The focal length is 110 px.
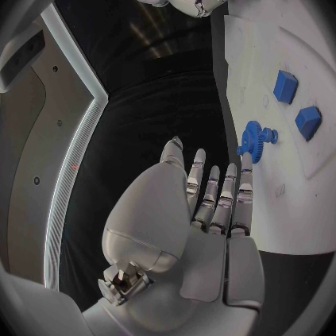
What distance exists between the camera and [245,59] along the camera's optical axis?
0.384 feet

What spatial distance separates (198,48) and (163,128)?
77.1cm

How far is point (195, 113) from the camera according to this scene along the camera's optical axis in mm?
733

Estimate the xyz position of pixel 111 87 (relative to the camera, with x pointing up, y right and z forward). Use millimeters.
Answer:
(929, -822, 1221)

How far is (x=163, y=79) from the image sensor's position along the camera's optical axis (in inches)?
40.10

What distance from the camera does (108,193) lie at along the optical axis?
0.764 meters

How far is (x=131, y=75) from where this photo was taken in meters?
1.085

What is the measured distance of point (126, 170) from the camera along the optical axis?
773 mm

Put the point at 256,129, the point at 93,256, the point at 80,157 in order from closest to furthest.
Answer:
the point at 256,129 → the point at 93,256 → the point at 80,157

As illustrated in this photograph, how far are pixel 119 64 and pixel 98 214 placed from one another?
132.2 cm

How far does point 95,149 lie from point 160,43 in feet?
3.744

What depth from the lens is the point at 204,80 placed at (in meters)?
0.829

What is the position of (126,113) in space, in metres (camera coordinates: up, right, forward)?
(0.466, -0.445, 1.020)

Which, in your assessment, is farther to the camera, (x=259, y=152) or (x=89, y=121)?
(x=89, y=121)

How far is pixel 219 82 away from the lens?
35.6 cm

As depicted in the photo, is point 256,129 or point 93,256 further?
point 93,256

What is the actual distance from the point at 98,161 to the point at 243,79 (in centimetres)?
114.9

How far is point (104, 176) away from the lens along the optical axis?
83.6 cm

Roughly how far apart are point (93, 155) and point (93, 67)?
0.980m

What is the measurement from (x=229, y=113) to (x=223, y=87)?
99mm

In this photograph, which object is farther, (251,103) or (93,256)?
(93,256)

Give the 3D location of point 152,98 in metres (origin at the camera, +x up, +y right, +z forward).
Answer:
(0.559, -0.161, 0.959)

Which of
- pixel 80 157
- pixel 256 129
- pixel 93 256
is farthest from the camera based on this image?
pixel 80 157
